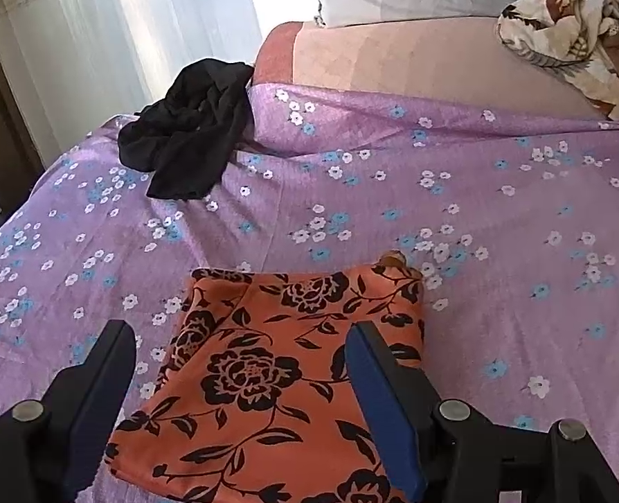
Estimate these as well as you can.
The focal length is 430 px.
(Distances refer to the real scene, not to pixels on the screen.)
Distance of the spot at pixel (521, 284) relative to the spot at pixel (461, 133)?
13.6 inches

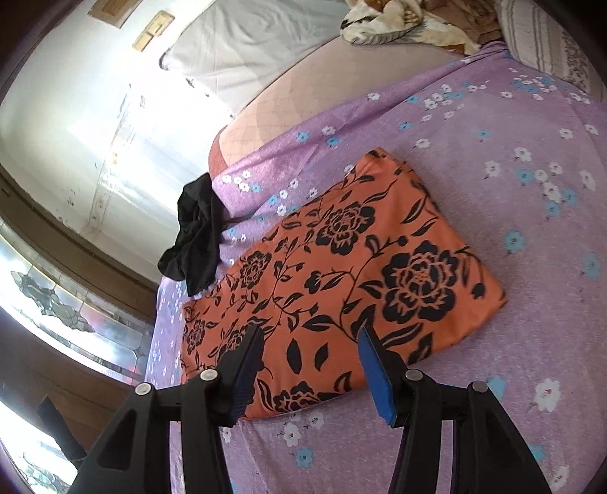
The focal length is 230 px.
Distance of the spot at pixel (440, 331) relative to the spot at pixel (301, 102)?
19.0 inches

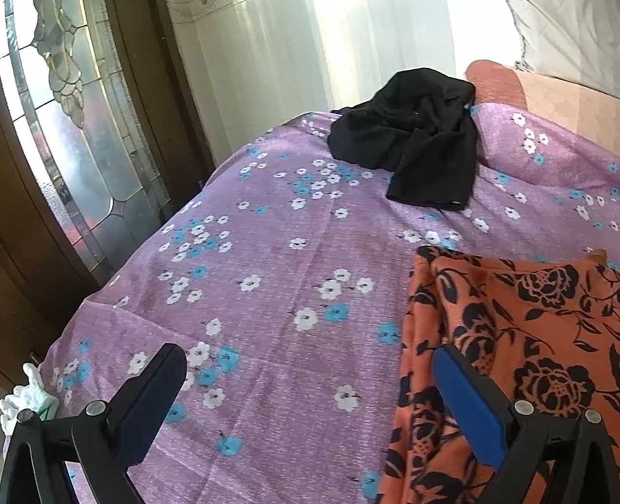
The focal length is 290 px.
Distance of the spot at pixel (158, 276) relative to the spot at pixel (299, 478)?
12.1 inches

